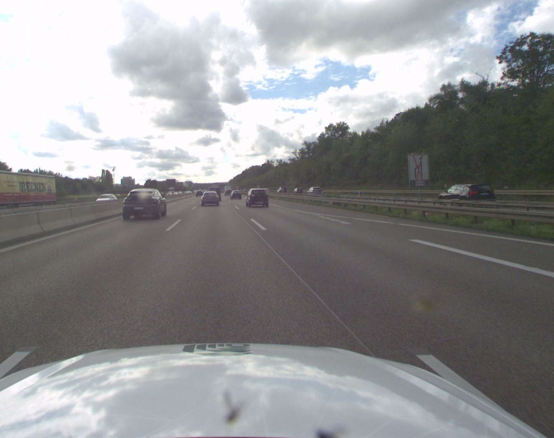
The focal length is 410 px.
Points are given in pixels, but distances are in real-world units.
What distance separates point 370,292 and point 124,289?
3.63 meters

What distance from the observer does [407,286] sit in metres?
6.78

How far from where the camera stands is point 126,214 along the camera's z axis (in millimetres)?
19212

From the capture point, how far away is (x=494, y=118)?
4531 centimetres

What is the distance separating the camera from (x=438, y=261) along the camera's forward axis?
9.15 m

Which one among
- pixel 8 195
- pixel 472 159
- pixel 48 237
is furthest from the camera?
pixel 472 159

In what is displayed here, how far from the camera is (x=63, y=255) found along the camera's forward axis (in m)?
9.17

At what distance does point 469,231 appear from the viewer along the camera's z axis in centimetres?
1530

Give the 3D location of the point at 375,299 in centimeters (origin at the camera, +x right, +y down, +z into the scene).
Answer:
(125, 105, 594)

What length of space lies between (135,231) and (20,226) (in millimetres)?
3905

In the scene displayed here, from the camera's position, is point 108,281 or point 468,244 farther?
point 468,244

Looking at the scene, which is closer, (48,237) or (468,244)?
(468,244)

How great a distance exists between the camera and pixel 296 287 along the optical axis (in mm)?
6504

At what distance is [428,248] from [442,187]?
124 ft

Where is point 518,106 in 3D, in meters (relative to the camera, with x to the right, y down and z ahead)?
(26.66, -12.76, 50.99)

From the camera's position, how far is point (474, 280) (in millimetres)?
7371

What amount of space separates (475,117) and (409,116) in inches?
1014

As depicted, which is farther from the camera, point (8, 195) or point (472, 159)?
point (472, 159)

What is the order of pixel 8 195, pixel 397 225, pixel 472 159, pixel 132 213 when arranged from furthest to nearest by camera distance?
pixel 472 159 → pixel 8 195 → pixel 132 213 → pixel 397 225

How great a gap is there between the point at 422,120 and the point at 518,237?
61523 mm

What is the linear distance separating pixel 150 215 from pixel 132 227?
3201mm

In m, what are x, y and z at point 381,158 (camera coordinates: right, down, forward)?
(17.10, -10.47, 73.79)

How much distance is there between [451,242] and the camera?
40.1 ft
